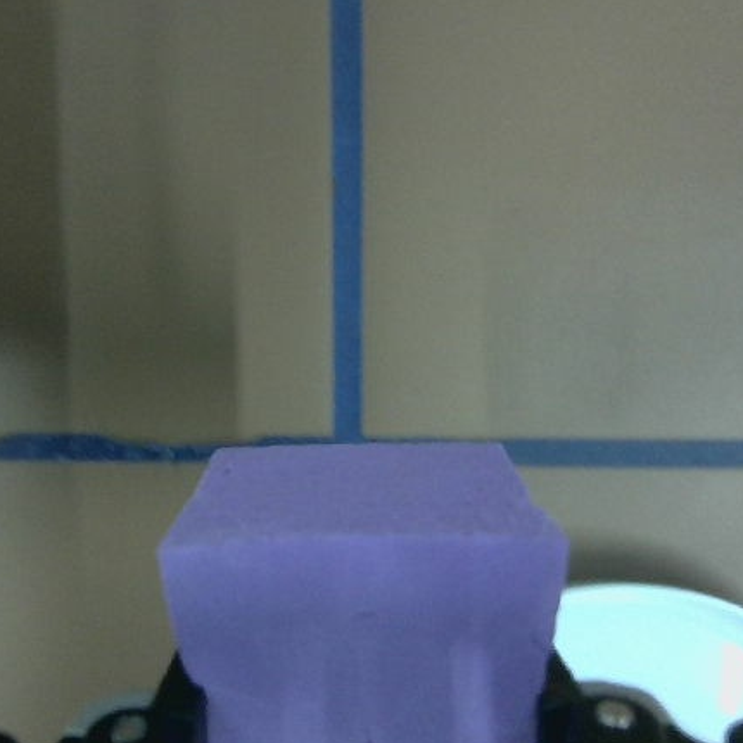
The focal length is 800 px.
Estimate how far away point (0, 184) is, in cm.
26.3
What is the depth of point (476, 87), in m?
0.254
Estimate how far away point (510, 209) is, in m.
0.259
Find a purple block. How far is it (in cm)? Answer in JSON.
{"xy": [365, 593], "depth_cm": 11.9}
